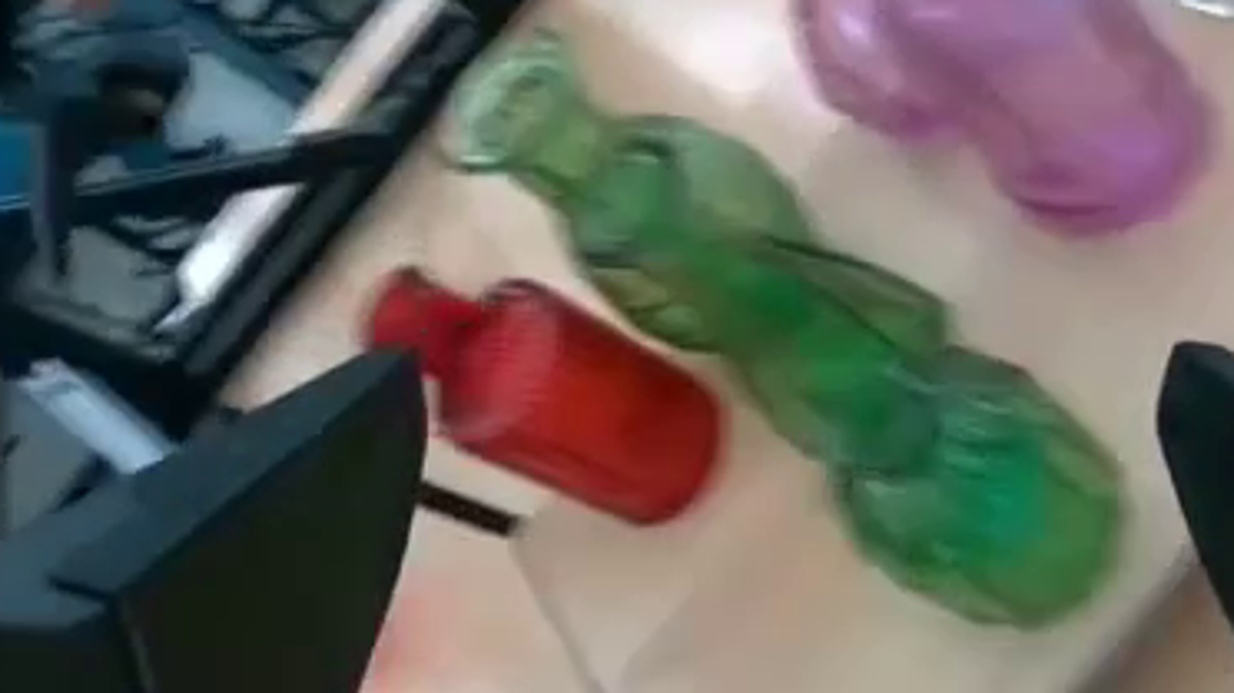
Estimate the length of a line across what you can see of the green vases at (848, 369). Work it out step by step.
Real size ~ 22.7 cm
Opposite edges: (511, 46), (1088, 599)
Apparent size = sqrt((1088 - 511)**2 + (599 - 46)**2) = 799 px
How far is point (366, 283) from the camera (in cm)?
67.8
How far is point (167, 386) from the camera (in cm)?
71.8
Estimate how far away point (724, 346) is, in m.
0.33
